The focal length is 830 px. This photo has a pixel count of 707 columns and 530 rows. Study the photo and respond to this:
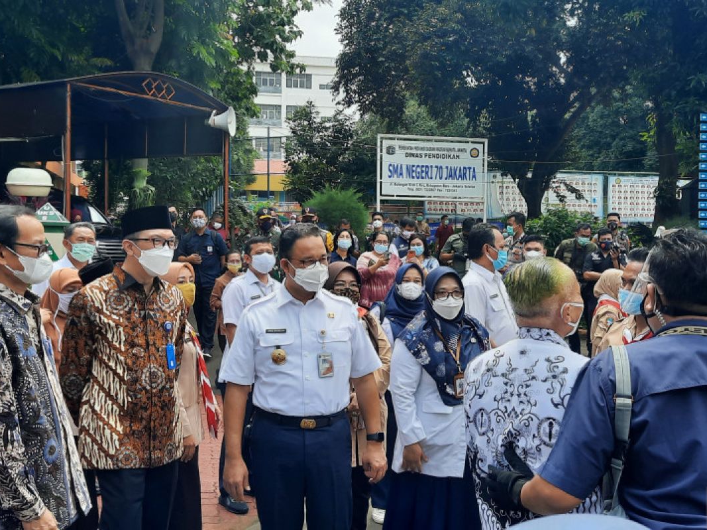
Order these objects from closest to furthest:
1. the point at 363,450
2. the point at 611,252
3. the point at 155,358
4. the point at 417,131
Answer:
the point at 155,358, the point at 363,450, the point at 611,252, the point at 417,131

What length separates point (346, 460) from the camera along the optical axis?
4090mm

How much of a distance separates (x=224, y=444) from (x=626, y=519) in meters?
3.95

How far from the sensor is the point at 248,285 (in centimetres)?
661

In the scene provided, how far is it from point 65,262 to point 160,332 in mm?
2555

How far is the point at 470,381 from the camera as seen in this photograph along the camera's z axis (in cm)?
327

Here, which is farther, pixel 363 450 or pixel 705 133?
pixel 705 133

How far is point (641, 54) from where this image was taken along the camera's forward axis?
77.2ft

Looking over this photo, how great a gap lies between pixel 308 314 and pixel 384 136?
1712 cm

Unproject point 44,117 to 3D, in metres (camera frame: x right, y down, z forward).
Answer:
(-4.19, -2.00, 11.27)

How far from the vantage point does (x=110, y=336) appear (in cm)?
410

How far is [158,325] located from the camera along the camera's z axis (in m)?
4.24

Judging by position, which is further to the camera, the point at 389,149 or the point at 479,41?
the point at 479,41

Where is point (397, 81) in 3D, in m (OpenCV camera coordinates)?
(1.51, -6.35, 28.63)

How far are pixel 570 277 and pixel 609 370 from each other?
96 cm

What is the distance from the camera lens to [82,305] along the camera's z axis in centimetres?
414

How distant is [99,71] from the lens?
17.6 m

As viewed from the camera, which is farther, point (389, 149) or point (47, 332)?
point (389, 149)

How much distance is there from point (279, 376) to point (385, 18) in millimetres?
25593

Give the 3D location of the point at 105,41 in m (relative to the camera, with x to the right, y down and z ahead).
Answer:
(-5.39, -4.85, 18.00)

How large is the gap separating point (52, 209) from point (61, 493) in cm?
625

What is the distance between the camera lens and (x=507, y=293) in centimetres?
327

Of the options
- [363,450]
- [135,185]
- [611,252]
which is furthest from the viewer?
[135,185]
